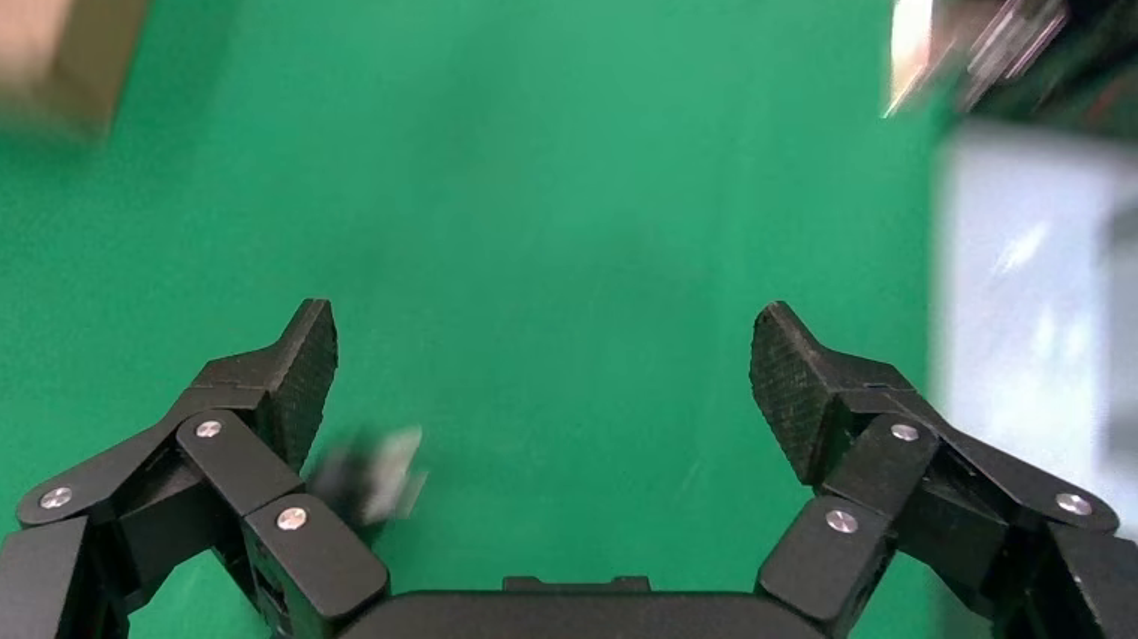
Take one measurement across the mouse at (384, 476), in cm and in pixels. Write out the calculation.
Physical size ≈ 3.8 cm
Endpoints: (345, 441), (414, 503)
Size in pixels = sqrt((414 - 345)^2 + (503 - 441)^2) = 93 px
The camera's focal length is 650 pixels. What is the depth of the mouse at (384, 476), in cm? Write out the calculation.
Depth = focal length * physical size / size in pixels = 650 * 3.8 / 93 = 26.6 cm
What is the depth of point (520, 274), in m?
0.282
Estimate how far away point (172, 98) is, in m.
0.288
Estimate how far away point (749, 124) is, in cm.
29.7
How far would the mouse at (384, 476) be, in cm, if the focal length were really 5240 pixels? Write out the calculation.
Depth = focal length * physical size / size in pixels = 5240 * 3.8 / 93 = 214.1 cm
